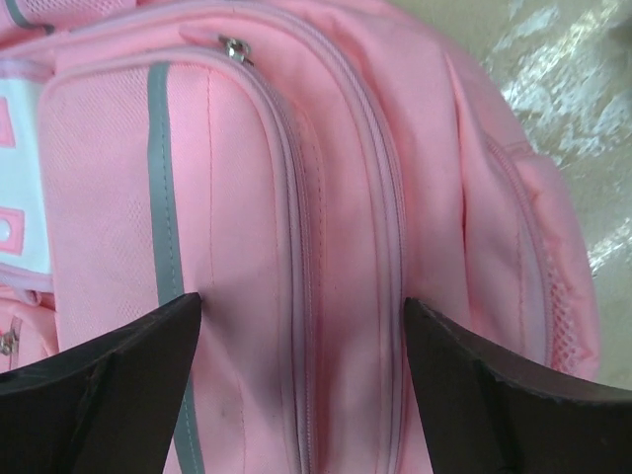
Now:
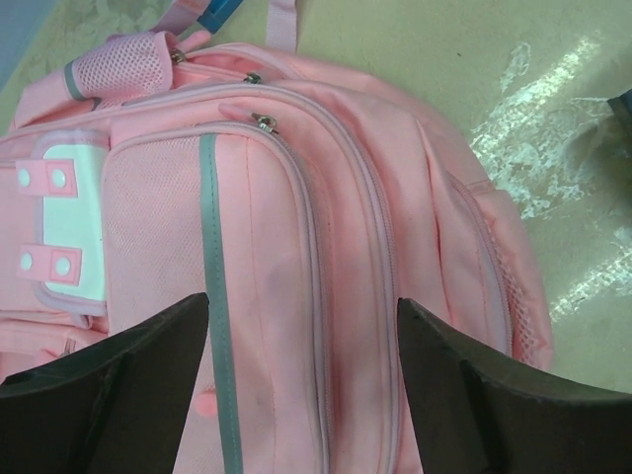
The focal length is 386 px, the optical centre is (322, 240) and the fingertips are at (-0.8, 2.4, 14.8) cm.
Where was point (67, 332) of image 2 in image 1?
[12, 308]
